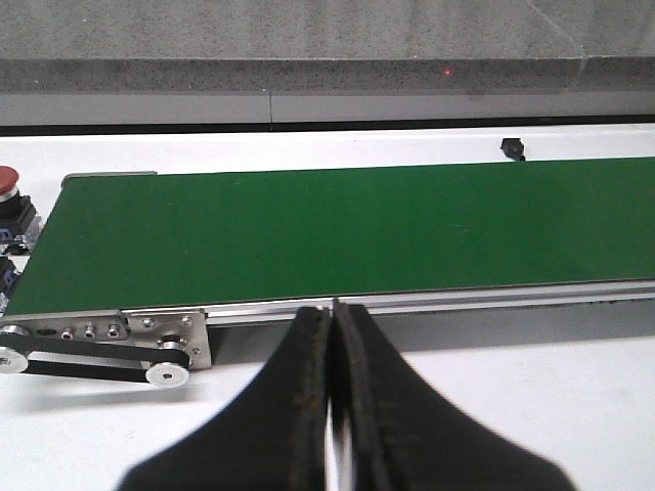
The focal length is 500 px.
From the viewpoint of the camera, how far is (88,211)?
1.326ft

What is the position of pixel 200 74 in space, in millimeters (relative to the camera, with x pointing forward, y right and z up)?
(571, -145, 168)

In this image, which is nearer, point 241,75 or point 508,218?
point 508,218

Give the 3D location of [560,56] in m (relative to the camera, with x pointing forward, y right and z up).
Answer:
(0.592, 0.272, 0.194)

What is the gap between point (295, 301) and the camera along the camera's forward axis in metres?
0.345

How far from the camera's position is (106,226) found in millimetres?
392

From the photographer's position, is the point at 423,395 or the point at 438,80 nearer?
the point at 423,395

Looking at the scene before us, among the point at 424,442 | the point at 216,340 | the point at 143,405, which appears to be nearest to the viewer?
the point at 424,442

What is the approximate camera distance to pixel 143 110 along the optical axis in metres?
0.608

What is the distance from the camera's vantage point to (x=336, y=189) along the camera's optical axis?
43.5 cm

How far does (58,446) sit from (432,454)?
13.89 inches

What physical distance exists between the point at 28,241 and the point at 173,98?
23.5cm

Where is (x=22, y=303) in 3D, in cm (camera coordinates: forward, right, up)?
(33.4, -20.2, -5.3)

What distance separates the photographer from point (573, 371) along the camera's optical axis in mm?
387

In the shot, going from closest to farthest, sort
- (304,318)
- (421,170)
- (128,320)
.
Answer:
(304,318), (128,320), (421,170)

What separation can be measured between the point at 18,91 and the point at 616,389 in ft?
2.145

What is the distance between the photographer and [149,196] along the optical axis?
1.379ft

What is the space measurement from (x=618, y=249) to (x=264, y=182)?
289mm

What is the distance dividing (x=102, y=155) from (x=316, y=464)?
0.587m

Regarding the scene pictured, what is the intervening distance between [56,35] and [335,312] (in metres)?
0.622

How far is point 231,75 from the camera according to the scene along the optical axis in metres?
0.575

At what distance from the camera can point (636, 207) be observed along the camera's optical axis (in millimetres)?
428

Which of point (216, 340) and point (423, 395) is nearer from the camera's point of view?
point (423, 395)
